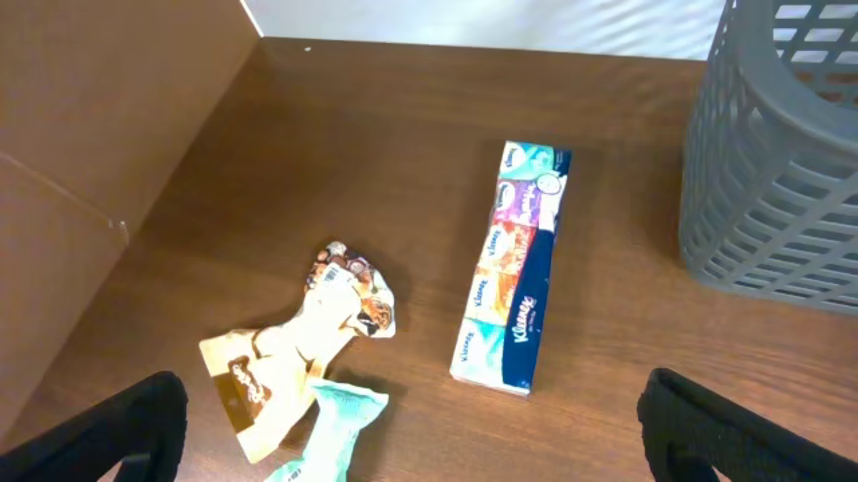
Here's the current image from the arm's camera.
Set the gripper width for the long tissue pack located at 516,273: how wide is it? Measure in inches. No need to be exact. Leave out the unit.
3
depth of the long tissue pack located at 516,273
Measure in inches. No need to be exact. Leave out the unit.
17
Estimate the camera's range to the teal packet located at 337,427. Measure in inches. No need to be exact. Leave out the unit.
17
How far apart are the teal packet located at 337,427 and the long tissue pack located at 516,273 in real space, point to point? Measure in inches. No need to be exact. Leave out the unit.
9
